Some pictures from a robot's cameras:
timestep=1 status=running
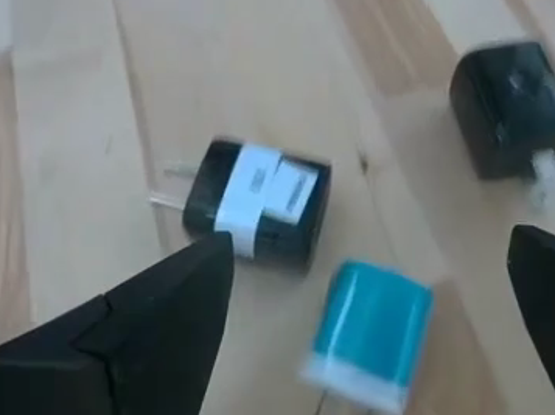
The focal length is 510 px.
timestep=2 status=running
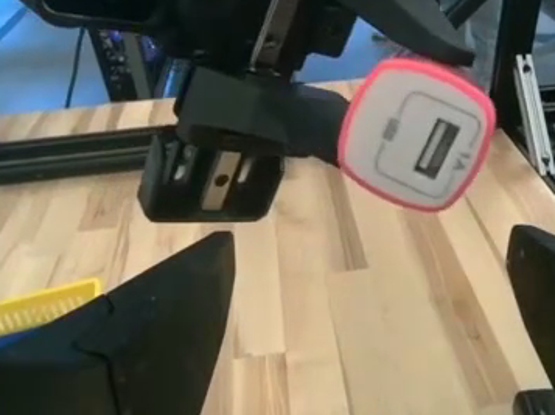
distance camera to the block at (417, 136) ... 10.0 centimetres
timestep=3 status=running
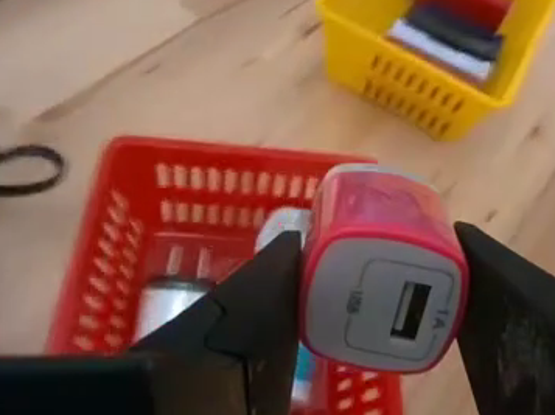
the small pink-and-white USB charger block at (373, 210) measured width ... 2.8 centimetres
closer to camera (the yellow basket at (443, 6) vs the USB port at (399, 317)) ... the USB port
